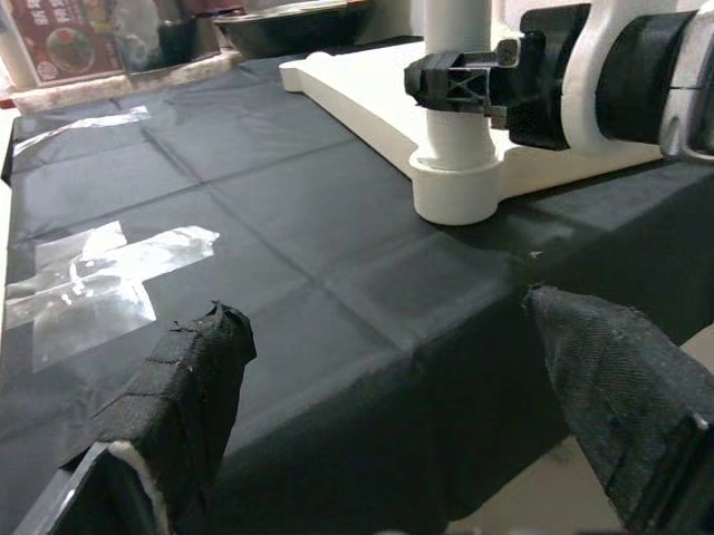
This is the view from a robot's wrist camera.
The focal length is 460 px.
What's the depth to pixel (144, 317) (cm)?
24.0
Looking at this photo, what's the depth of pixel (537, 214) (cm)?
29.2
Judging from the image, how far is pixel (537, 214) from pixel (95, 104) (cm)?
77.2
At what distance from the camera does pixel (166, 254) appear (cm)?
29.6
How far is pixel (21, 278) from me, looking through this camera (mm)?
286
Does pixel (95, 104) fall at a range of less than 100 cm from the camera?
yes
